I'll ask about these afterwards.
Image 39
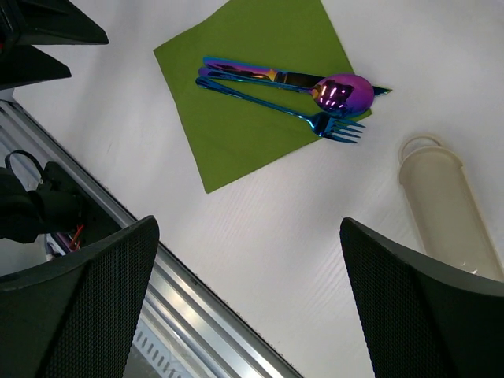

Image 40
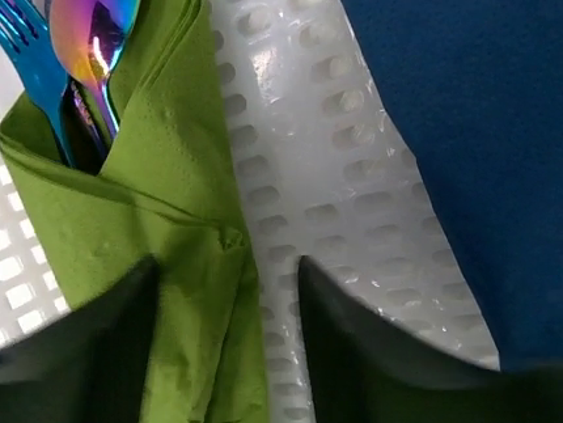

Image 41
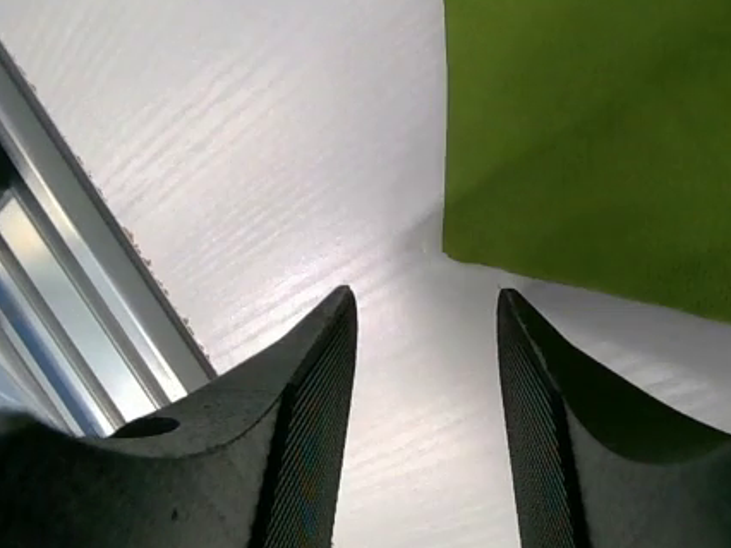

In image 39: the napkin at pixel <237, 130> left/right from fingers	left by 16 millimetres
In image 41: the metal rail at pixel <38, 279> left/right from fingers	left by 133 millimetres
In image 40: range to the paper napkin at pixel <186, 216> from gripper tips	20 millimetres
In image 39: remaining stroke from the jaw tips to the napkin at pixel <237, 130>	191 millimetres
